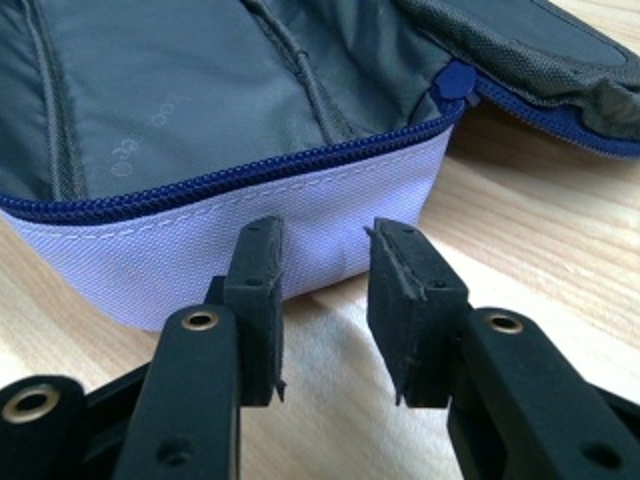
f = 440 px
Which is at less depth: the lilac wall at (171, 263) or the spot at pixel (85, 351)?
the lilac wall at (171, 263)

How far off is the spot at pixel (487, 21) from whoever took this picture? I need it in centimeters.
13.0 cm

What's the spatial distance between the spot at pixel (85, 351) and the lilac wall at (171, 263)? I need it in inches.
2.0 in

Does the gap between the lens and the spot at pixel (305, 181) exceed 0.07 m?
yes

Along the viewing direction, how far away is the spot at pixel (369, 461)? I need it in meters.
0.103 m

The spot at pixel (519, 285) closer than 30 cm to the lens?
yes

